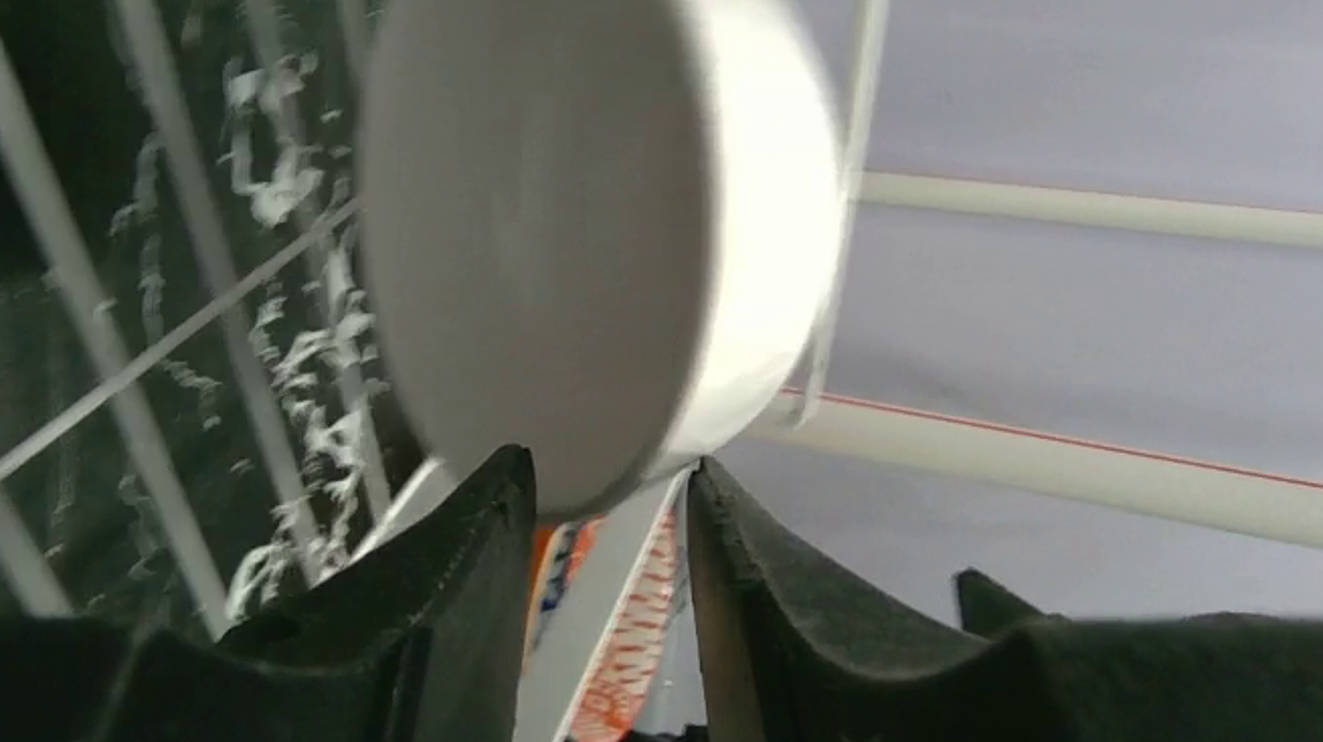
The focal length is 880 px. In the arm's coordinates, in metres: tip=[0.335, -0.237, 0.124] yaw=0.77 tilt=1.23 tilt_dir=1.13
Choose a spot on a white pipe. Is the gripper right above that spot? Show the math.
White pipe: at (1281, 508)
Going straight down, the gripper lands at: (452, 427)
Gap right in the picture ≈ 0.208 m
Gap up in the picture ≈ -0.120 m
Picture right, in the arm's axes = (cos(yaw), sin(yaw)) = (cos(0.77), sin(0.77)) = (0.718, 0.696)
Picture up, in the arm's axes = (-sin(yaw), cos(yaw)) = (-0.696, 0.718)
Move = gap right * picture right + gap up * picture up = 0.208 * (0.718, 0.696) + (-0.120) * (-0.696, 0.718) = (0.233, 0.059) m
Goal = tip + move = (0.335, -0.237) + (0.233, 0.059) = (0.568, -0.178) m
Distance to move = sqrt(0.233^2 + 0.059^2) = 0.240 m
Lined up (within 0.02 m)? 0.240 >= 0.02, so no
